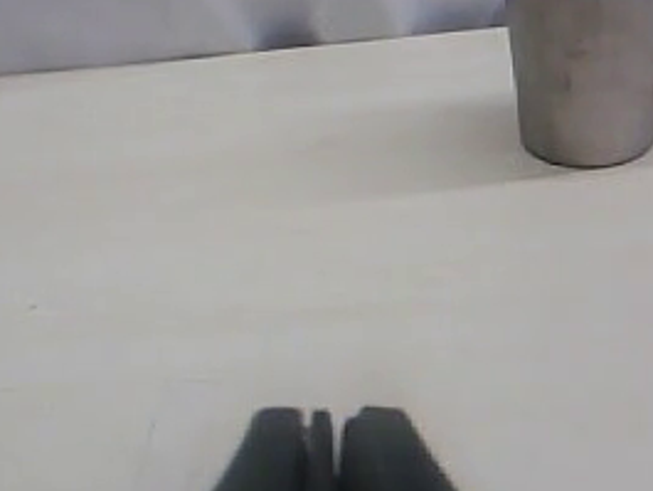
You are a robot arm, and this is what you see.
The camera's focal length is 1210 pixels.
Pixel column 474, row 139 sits 57.3 cm from the camera.
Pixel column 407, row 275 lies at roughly 48.6 cm from the camera.
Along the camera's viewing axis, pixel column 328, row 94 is 63.4 cm out.
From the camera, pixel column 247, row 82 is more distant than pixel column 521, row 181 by 12.7 cm.
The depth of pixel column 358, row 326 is 46.0 cm.
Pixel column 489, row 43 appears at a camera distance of 66.6 cm.
